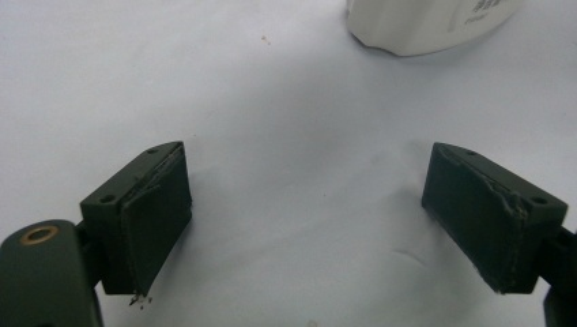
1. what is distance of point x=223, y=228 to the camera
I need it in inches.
4.0
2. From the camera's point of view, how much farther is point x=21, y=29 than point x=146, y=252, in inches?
2.6
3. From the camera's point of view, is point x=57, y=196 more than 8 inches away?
no
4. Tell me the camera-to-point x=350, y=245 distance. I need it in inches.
3.9
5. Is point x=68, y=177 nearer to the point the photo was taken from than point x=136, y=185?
no
